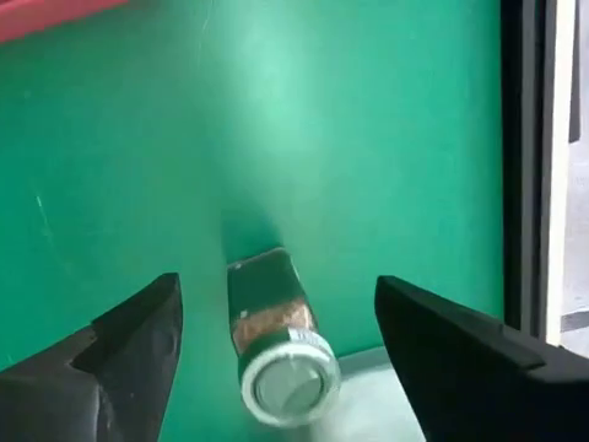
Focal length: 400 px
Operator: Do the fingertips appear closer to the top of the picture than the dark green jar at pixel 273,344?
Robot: yes
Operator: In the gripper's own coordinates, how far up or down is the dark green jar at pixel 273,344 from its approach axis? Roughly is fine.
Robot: 5 centimeters down
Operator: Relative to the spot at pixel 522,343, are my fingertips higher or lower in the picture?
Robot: higher
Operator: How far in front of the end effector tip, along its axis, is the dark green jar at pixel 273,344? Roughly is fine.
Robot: 4 centimeters
